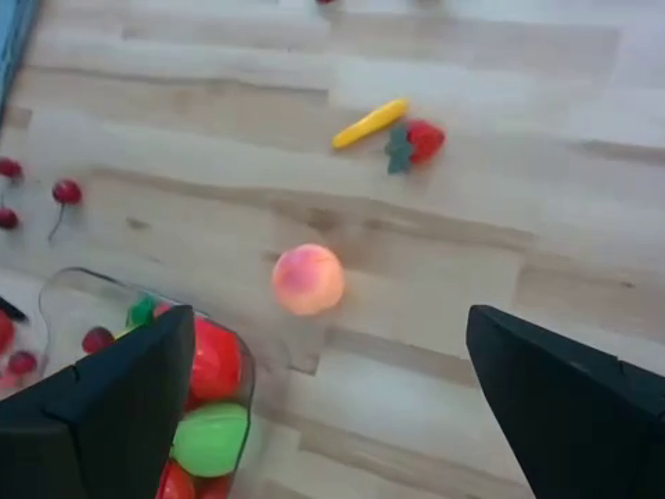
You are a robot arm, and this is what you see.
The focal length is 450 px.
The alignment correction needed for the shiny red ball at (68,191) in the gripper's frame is 23 cm left and 4 cm down.
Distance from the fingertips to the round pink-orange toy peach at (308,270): 22 cm.
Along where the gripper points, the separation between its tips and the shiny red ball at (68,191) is 33 cm.
